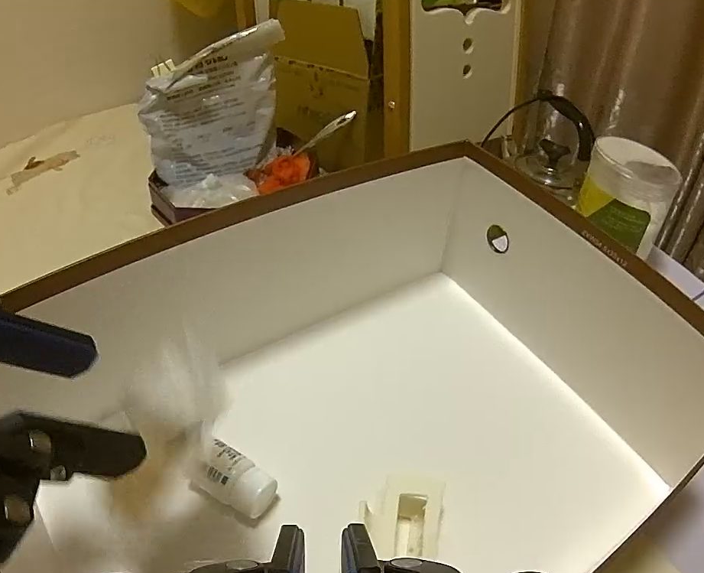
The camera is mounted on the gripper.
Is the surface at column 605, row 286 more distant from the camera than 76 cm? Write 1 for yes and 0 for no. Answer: 0
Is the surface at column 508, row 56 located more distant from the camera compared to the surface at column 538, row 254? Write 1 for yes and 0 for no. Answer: 1
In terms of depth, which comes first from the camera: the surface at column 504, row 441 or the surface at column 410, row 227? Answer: Going with the surface at column 504, row 441.
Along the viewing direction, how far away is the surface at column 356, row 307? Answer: Estimated at 41.3 cm.
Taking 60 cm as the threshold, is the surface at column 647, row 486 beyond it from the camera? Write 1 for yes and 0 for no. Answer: 0
